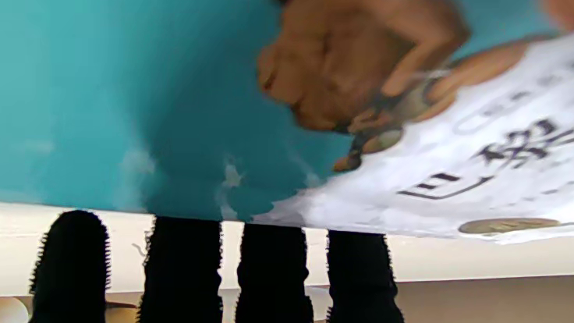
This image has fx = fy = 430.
**Question:** Checking: how far is pixel (566, 298) from my camera right now? Roughly is fine. Use a full sentence.
**Answer:** The camera depth at pixel (566, 298) is 462 mm.

**Question:** Pixel (374, 321) nearer to the lens than pixel (446, 304)? Write 1 for yes and 0 for no.
**Answer:** 1

**Question:** How far from the camera would you say pixel (490, 282) is? Roughly is fine. Use a full sentence.
**Answer:** The depth of pixel (490, 282) is 461 mm.

**Question:** Pixel (374, 321) to pixel (446, 304), how far? Roughly is fine. Use a full sentence.
**Answer:** The 3D distance between pixel (374, 321) and pixel (446, 304) comes to 388 mm.

**Question:** What is the true 3D distance from pixel (490, 282) to pixel (566, 298)? Roughly is fine. Use a full sentence.
**Answer:** A straight line from pixel (490, 282) to pixel (566, 298) would be 87 mm long.

